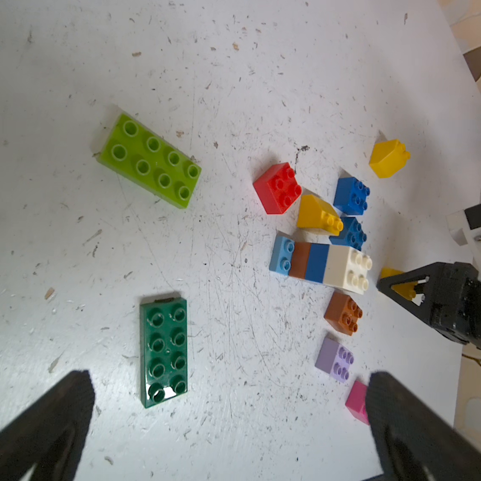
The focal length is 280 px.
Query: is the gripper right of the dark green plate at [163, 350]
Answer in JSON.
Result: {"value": true}
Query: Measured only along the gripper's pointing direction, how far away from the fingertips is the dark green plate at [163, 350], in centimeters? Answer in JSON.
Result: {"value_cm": 7.5}
